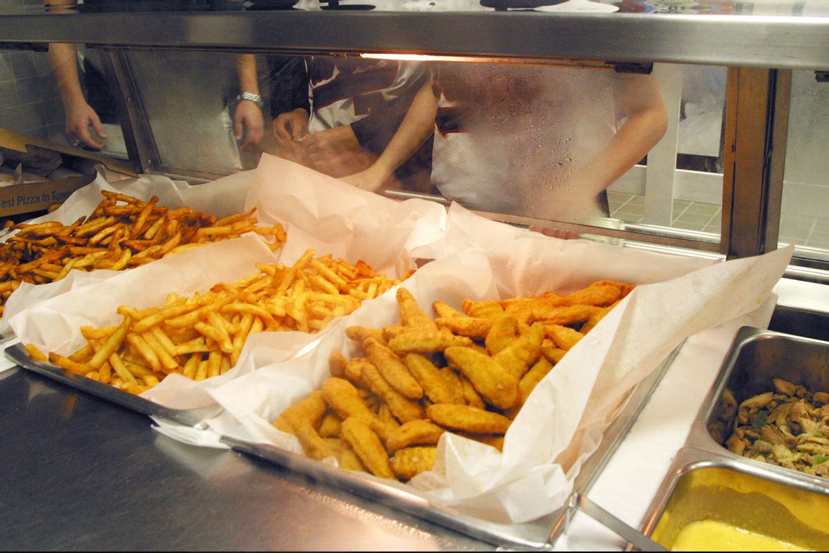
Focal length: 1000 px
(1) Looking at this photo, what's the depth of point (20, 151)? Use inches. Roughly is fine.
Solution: 60in.
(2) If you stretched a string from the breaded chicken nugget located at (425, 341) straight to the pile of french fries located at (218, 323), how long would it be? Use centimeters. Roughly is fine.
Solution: 25cm.
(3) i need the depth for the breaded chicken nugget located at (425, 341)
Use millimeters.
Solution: 978mm.
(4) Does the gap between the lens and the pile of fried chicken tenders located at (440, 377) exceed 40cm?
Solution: Yes.
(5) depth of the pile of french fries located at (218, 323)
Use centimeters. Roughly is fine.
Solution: 109cm.
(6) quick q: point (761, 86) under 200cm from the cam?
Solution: Yes.
